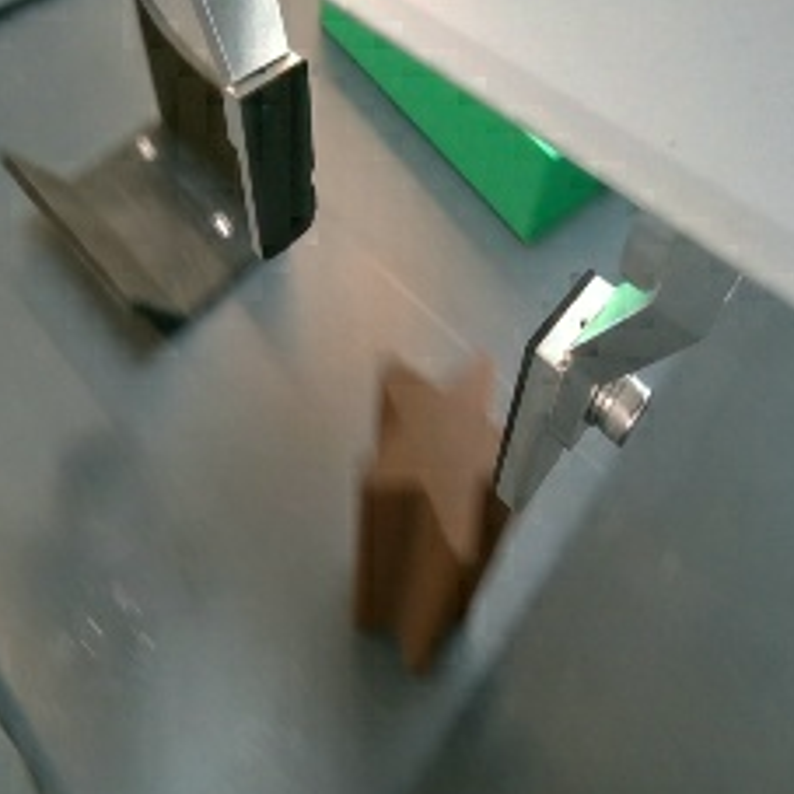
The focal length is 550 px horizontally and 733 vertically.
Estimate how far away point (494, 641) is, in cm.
23.9
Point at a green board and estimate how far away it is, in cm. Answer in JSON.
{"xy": [529, 180], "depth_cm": 32.0}
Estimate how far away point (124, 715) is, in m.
0.221
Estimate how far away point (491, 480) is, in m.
0.156
